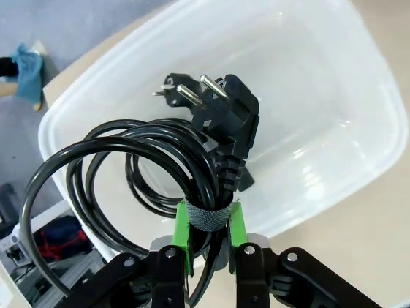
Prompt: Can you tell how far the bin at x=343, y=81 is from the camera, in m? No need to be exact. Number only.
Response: 0.26

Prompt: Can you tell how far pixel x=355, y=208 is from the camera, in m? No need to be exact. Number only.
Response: 0.32

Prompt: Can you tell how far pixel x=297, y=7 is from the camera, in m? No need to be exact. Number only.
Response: 0.24

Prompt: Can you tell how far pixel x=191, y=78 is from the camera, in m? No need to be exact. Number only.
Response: 0.28

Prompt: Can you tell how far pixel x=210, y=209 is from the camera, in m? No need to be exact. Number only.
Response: 0.13

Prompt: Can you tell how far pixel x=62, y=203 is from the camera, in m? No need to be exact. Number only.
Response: 1.34

